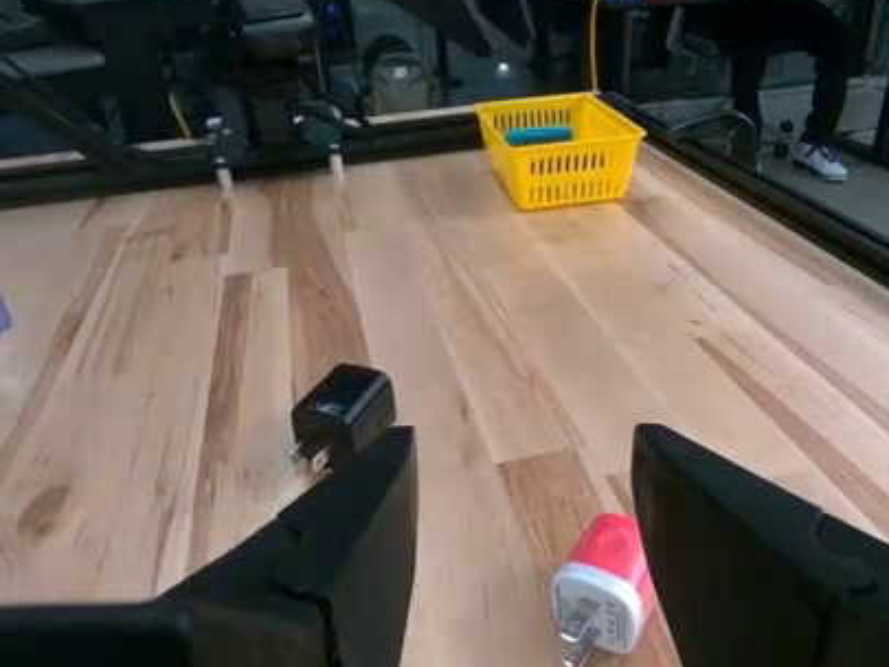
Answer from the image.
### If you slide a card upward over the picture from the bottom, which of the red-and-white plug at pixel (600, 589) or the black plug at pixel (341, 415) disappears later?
the black plug

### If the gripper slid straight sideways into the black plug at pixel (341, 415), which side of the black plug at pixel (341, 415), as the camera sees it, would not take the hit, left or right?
left

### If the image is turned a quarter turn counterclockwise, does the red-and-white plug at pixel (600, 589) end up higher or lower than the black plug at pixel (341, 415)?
higher

